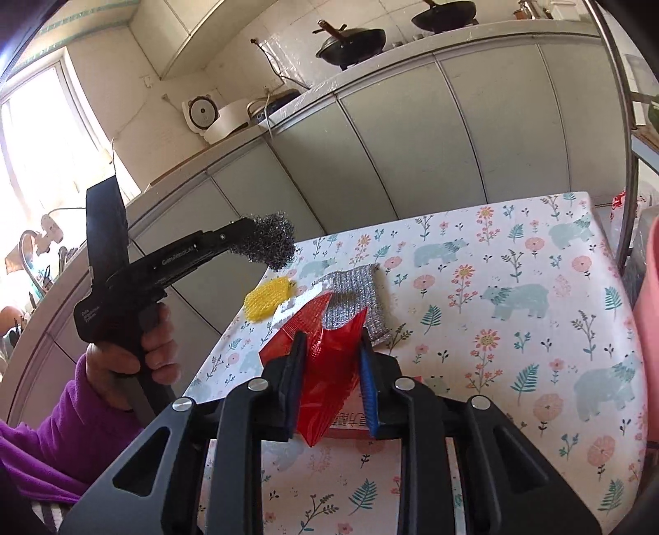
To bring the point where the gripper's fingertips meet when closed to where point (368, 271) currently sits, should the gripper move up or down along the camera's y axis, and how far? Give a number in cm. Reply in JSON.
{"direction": "up", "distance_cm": 3.6}

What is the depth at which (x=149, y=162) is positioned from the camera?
1.004m

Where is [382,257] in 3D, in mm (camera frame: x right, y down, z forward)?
(66, -19, 319)

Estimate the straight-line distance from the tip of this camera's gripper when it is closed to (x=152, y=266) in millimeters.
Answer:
130

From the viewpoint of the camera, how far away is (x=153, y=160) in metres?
1.024

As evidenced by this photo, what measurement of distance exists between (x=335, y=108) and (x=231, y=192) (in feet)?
1.615

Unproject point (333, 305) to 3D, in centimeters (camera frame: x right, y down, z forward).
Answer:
(0.3, 3.9, 28.8)

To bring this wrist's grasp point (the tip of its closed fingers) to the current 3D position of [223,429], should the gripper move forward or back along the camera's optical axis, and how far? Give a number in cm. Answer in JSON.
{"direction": "back", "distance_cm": 7.4}

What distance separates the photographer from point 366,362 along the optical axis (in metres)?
0.095

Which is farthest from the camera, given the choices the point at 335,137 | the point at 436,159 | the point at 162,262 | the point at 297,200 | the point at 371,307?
the point at 297,200

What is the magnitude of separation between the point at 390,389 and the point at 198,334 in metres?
0.735

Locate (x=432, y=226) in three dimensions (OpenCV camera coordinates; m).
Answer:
(0.128, -0.057, 0.299)

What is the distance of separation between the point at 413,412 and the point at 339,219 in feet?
3.765

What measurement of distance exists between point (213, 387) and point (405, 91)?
948 millimetres

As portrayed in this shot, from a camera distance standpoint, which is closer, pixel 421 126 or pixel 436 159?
pixel 421 126

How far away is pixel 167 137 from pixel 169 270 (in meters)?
1.457

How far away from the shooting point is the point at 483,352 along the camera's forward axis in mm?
164

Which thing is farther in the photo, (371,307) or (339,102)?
(339,102)

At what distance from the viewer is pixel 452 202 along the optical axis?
0.907 m

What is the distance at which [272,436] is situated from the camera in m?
0.066

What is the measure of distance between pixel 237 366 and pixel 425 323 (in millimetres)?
237

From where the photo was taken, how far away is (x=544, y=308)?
0.153 metres

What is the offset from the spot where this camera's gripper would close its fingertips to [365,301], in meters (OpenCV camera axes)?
(0.036, -0.005, 0.137)

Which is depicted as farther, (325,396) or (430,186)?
(430,186)

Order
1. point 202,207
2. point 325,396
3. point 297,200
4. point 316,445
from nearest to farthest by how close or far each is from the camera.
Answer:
point 325,396 → point 316,445 → point 202,207 → point 297,200

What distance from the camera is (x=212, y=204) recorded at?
761 millimetres

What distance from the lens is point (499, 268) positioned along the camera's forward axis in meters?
0.208
